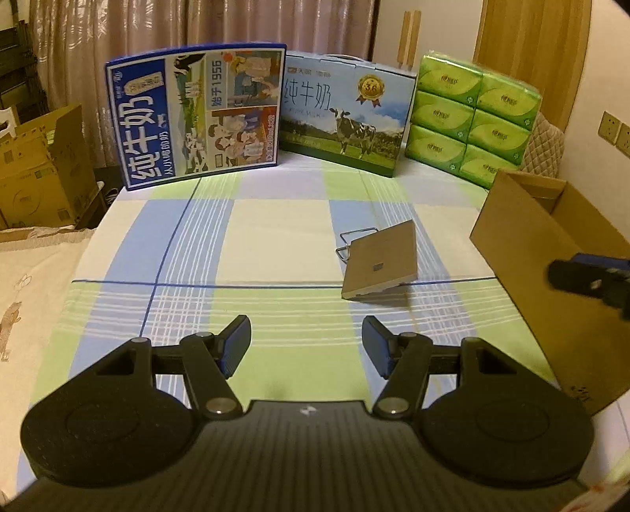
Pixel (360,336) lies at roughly 28 centimeters from the camera.
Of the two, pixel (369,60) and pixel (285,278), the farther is pixel (369,60).
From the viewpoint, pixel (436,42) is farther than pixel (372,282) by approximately 38 centimeters.
